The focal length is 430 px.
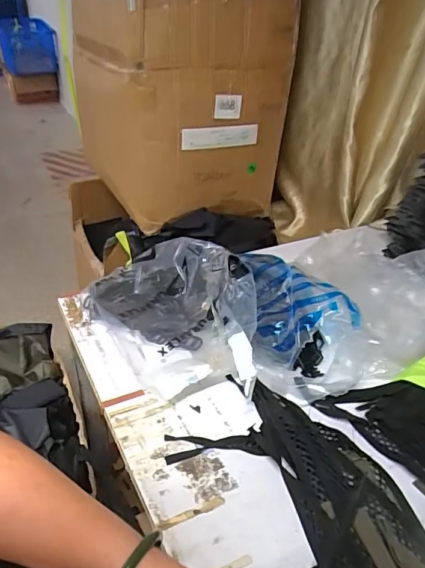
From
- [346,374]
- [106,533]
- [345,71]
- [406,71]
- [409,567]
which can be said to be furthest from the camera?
[345,71]

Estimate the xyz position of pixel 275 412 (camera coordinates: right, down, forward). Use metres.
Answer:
(0.084, 0.175, 0.564)

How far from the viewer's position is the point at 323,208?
1.318 metres

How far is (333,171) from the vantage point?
124.3 centimetres

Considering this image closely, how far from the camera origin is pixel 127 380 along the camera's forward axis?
609 mm

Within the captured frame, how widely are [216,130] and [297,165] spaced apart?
1.070 ft

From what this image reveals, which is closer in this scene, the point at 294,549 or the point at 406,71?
the point at 294,549

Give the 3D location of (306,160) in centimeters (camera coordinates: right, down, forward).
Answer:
(26.7, -34.6, 130.2)

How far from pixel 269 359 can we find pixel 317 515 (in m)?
0.227

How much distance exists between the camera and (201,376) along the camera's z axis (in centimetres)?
57.1

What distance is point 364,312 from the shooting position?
72.9 cm

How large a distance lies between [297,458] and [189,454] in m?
0.135

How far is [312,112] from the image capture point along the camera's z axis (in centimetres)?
126.5

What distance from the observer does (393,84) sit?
1.117 metres

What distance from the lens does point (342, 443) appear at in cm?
54.3

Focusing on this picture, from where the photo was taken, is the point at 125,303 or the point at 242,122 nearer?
the point at 125,303

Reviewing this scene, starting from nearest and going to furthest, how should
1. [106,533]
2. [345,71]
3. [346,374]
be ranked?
1. [106,533]
2. [346,374]
3. [345,71]

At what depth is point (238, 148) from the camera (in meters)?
1.137

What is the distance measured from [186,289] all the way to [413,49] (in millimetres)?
793

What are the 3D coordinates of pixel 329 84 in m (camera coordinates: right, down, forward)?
(0.302, -0.511, 1.212)

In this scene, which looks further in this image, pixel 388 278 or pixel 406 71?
pixel 406 71

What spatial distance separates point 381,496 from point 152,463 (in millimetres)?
276

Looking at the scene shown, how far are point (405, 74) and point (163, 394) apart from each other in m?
0.932
